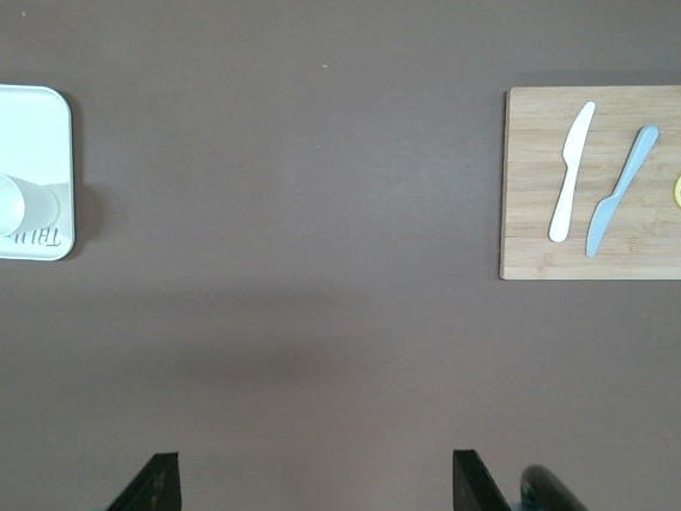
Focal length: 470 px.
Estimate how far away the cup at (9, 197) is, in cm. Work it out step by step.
True span ≈ 6.8 cm
Endpoints: (9, 176), (9, 234)
Span in pixels = 234 − 176 = 58 px
Depth = focal length × true span / span in pixels = 470 × 6.8 / 58 = 55.1 cm
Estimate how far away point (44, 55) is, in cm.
58.5
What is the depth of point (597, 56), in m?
0.574
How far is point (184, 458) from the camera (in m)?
0.653
